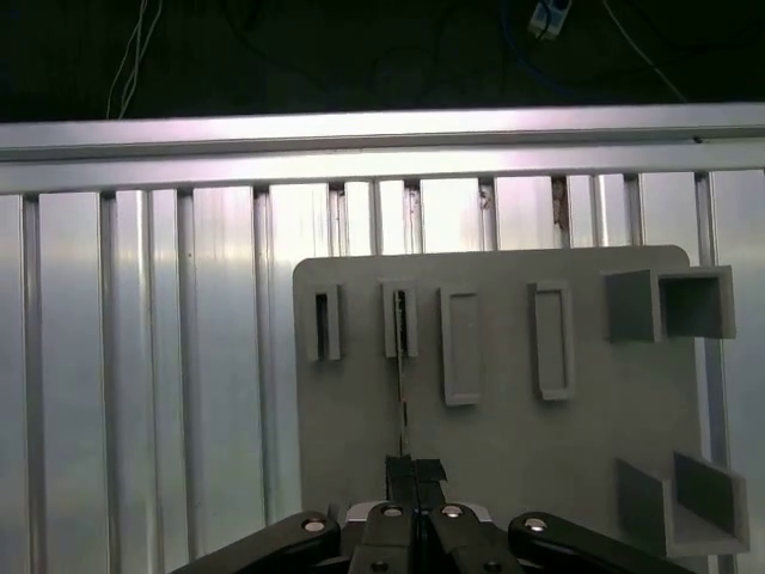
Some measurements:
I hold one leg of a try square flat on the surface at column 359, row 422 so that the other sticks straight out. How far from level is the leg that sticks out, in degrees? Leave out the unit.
89
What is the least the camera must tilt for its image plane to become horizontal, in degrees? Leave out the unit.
4
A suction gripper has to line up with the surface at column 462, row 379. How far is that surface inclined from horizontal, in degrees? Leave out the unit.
4
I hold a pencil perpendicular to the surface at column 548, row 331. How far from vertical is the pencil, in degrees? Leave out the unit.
3
